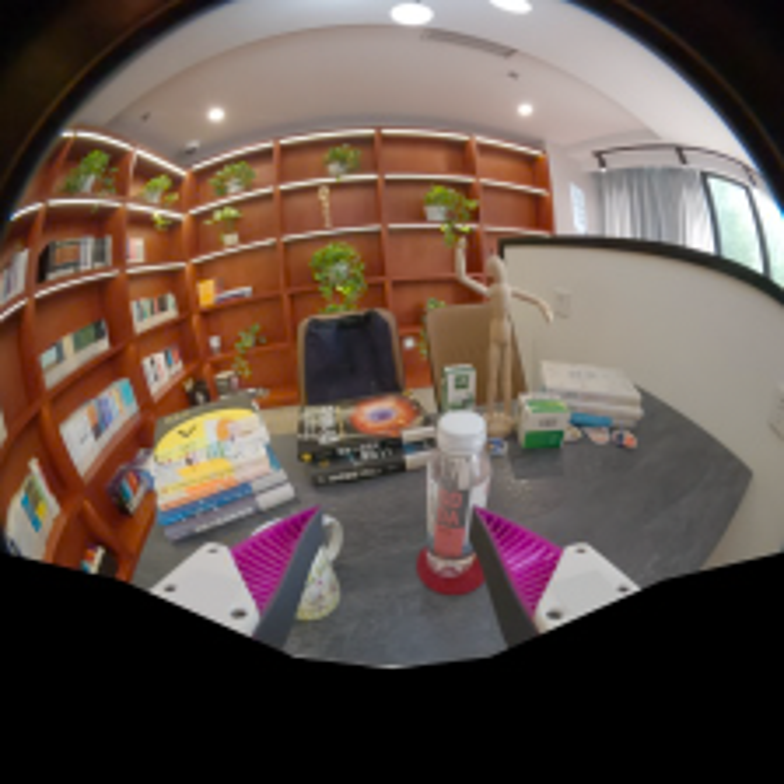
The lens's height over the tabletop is 12.6 inches.
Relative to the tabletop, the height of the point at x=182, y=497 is 2.0 inches.
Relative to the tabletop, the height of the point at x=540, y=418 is 2.6 inches.
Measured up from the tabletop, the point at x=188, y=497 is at 1.9 inches.
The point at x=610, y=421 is 0.8 inches above the tabletop.
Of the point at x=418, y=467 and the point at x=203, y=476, the point at x=203, y=476 is higher.
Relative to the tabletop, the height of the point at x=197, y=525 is 0.7 inches.
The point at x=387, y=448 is 1.2 inches above the tabletop.
